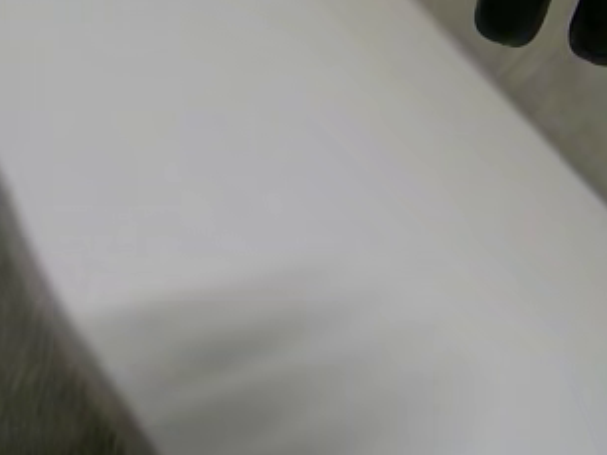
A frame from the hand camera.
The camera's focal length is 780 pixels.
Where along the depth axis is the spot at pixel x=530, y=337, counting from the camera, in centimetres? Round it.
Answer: The depth is 42 centimetres.
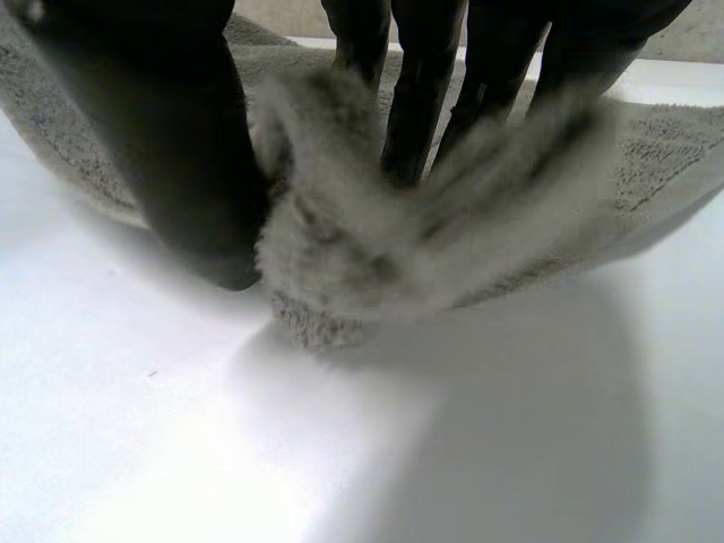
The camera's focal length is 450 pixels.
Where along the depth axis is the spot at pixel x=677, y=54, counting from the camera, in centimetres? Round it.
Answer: The depth is 49 centimetres.
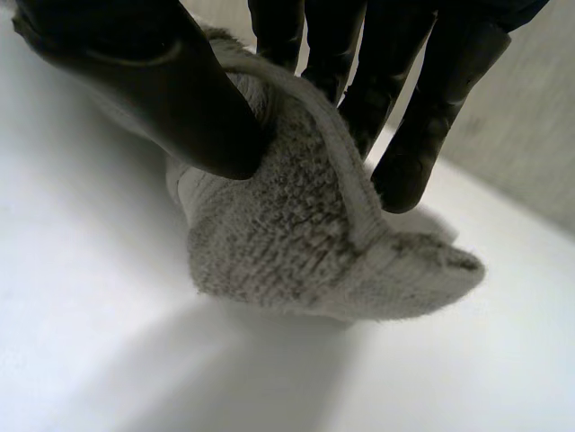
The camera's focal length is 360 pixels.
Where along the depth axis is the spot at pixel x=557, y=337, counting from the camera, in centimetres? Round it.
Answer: The depth is 28 centimetres.
